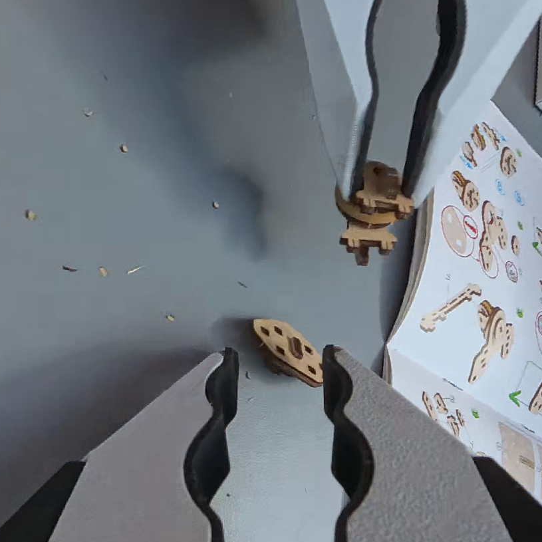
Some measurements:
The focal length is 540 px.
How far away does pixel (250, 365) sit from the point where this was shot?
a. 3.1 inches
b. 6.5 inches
b
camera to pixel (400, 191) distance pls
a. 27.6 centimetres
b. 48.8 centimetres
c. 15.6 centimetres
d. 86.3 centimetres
c
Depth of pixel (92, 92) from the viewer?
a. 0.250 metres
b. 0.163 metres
b
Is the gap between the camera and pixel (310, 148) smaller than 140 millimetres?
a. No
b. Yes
a
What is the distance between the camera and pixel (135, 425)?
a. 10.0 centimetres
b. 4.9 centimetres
a
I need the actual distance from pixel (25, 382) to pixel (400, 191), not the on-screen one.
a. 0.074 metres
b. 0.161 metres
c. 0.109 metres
c
